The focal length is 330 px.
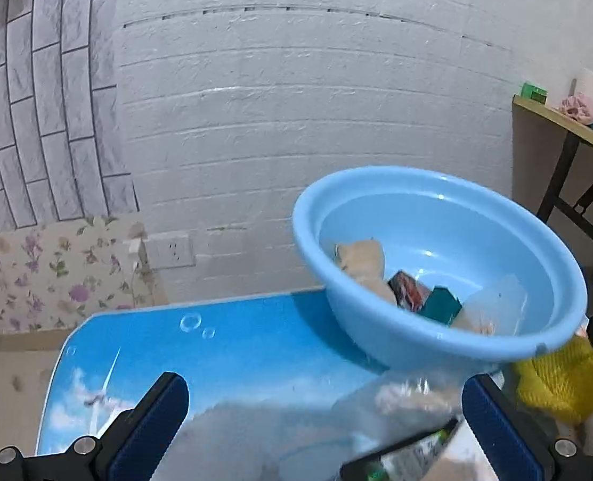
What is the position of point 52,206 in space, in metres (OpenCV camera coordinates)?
(-0.573, -0.099, 0.609)

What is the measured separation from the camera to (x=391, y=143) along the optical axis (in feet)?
2.256

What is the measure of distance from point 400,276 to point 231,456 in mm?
205

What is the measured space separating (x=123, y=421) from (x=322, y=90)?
64.0cm

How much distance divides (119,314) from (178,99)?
0.440m

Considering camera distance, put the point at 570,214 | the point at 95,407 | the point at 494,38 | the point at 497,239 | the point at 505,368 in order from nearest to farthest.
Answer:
1. the point at 95,407
2. the point at 505,368
3. the point at 497,239
4. the point at 494,38
5. the point at 570,214

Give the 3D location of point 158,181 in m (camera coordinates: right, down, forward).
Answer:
(-0.293, -0.131, 0.645)

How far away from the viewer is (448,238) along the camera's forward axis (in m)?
0.341

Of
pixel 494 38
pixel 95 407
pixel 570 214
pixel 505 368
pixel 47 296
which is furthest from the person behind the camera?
pixel 47 296

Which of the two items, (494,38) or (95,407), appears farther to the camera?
(494,38)

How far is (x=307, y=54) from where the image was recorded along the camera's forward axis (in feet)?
1.813

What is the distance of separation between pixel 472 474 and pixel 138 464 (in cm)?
16.4

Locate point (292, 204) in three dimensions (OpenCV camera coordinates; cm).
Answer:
(-1.0, -8.3, 73.8)

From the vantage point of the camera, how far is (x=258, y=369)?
24.0cm

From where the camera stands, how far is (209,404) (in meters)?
0.213

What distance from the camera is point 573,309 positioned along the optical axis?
0.164m

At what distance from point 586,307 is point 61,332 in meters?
1.175

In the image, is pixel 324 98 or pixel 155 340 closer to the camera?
pixel 155 340

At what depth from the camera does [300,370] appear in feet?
0.789

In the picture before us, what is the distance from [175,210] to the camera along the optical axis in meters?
0.691

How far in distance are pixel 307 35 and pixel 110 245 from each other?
0.628 meters

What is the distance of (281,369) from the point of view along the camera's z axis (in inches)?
9.48

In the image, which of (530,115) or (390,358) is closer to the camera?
(390,358)
